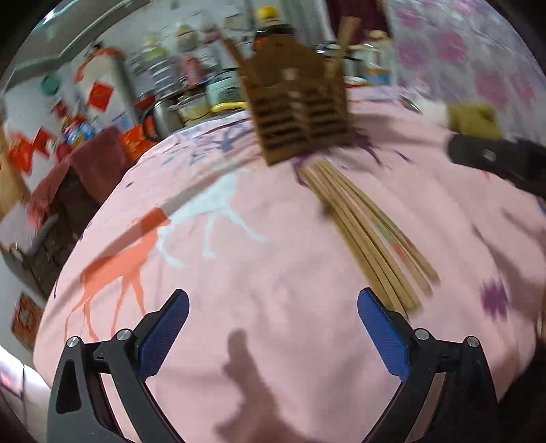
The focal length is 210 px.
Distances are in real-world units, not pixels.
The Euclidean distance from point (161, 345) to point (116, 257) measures 21.8 cm.
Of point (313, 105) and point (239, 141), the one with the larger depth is point (239, 141).
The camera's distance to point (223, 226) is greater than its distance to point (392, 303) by 10.1 cm.
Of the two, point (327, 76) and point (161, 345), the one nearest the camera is point (161, 345).
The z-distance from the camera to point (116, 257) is 22.1 cm.
